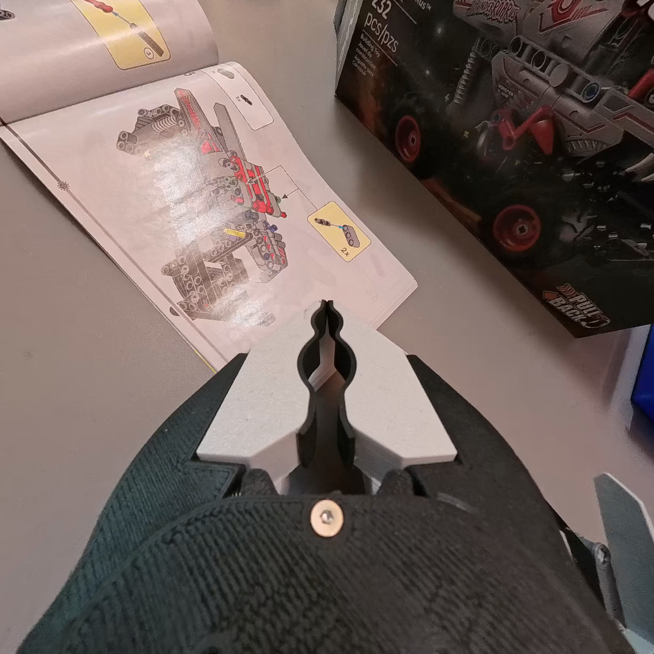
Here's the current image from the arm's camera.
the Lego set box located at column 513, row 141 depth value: 6.2 in
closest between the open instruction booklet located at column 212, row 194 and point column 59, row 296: Point column 59, row 296
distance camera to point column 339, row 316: 4.6 in
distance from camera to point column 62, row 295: 4.7 in
